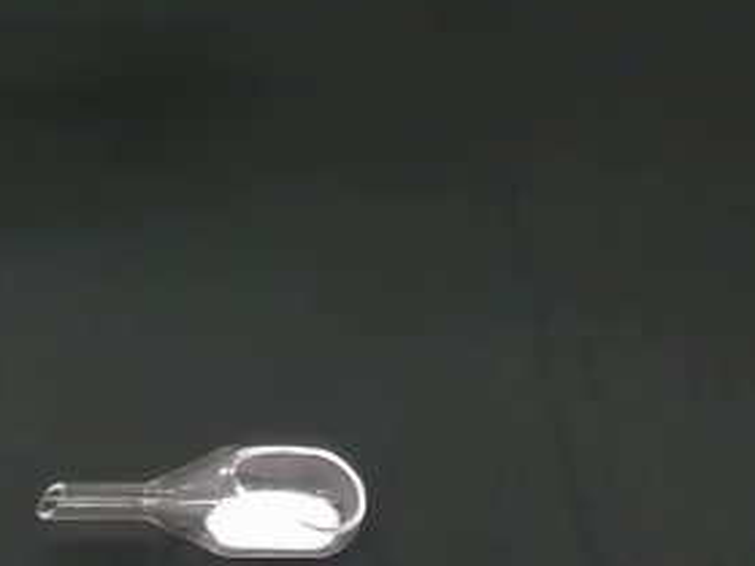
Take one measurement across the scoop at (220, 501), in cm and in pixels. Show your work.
Real span ~ 10.7 cm
Opposite edges: (41, 501), (366, 501)
Span in the image = 366 - 41 = 325 px
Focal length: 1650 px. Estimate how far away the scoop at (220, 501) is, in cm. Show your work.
Distance = focal length * real span / span in the image = 1650 * 10.7 / 325 = 54.3 cm
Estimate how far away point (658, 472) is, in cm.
56.9
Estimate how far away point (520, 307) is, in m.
0.622
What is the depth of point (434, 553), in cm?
54.1
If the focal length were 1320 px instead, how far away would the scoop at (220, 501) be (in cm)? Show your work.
Distance = focal length * real span / span in the image = 1320 * 10.7 / 325 = 43.5 cm
